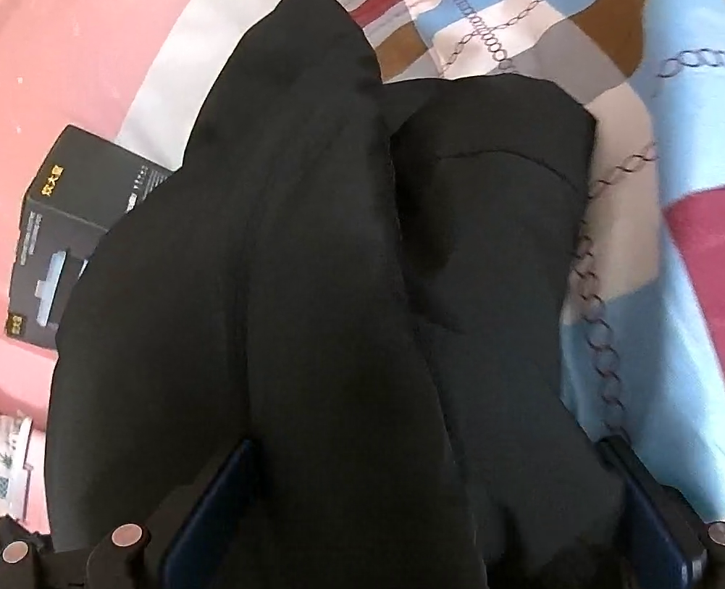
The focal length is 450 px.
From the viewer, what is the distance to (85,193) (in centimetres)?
54.4

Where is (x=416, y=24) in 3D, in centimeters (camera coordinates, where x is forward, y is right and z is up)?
(29.9, 3.5, 21.1)

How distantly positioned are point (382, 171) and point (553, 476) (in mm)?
95

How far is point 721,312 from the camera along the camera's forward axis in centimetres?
7.4

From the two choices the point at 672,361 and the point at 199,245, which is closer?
the point at 672,361

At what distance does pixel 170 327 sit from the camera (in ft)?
0.503

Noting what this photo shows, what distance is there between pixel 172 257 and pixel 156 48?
0.589 metres

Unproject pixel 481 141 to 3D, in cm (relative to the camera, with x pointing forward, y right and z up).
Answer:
(12.4, 3.4, 4.6)

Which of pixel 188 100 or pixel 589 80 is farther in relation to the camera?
pixel 188 100

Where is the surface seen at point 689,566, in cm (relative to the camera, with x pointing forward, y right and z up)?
(5.1, 5.6, -4.7)

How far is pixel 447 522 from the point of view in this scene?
0.271 ft

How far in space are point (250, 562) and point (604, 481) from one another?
0.090 metres

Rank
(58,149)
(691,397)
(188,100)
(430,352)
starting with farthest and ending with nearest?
(188,100) > (58,149) > (430,352) > (691,397)

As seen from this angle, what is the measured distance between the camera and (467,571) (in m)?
0.077

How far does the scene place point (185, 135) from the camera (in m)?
0.688

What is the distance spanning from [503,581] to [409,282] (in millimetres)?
77

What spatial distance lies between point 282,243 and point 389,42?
0.883ft

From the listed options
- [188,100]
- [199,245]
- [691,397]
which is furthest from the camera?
[188,100]

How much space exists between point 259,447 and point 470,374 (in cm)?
6.0

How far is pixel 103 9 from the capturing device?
19.22 inches

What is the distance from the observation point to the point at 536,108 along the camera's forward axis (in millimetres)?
125

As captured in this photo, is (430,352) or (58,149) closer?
(430,352)

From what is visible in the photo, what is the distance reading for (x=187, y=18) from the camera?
529 millimetres
